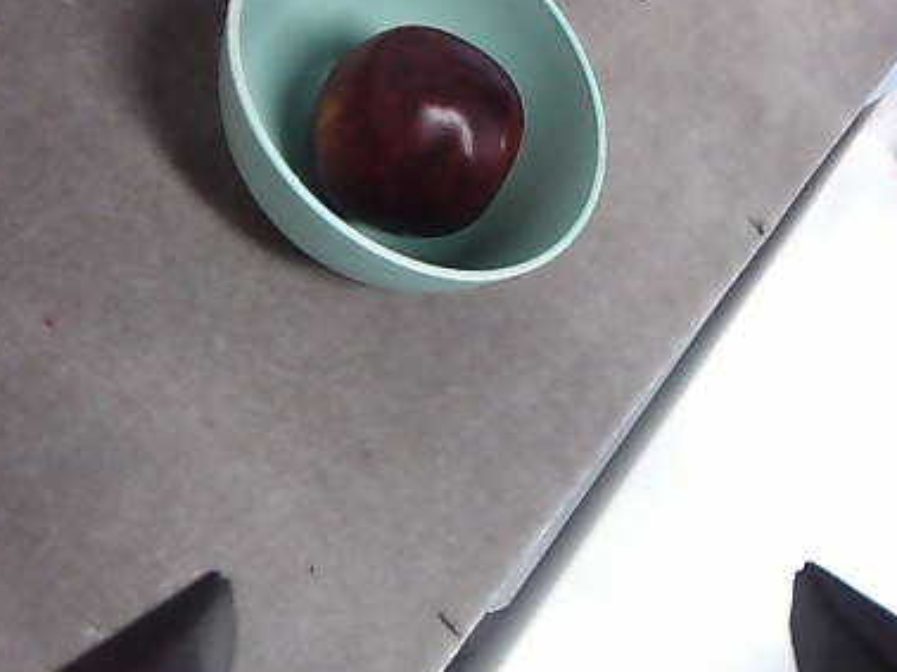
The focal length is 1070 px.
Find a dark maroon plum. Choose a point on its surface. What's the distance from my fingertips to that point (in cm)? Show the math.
Where the fingertips would meet: pixel (525, 597), depth: about 12.3 cm
Dark maroon plum: pixel (421, 112), depth: about 30.1 cm
Forward = object depth - fingertip depth = 30.1 - 12.3 = 17.8 cm
Right of the fingertips: about -2.8 cm
Down from the fingertips: about -9.3 cm
Straight-line distance = sqrt(forward^2 + right^2 + down^2) = sqrt(17.8^2 + (-2.8)^2 + (-9.3)^2) = 20.3 cm
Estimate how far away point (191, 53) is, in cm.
33.4
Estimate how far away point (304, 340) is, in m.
0.33
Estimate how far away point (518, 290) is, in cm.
37.4
